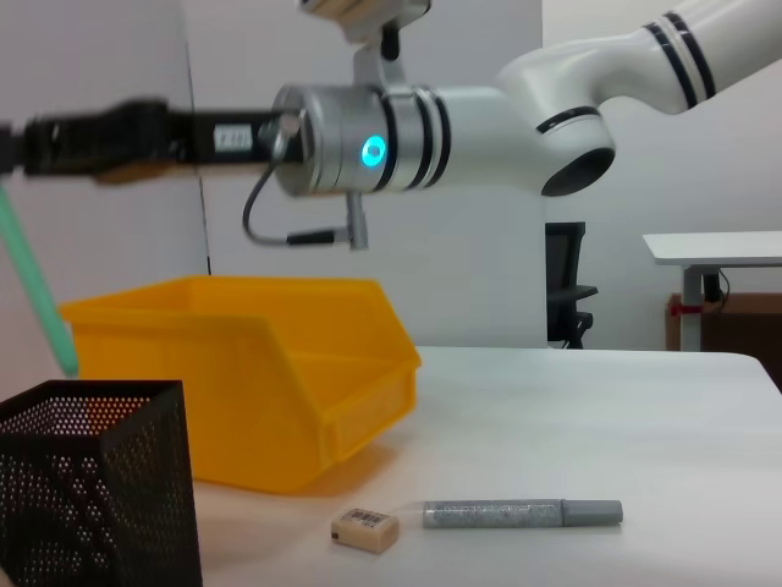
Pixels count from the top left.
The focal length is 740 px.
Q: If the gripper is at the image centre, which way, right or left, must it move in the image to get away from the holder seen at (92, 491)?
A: right
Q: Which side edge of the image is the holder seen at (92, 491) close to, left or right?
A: left
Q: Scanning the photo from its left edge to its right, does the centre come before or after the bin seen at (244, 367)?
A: after
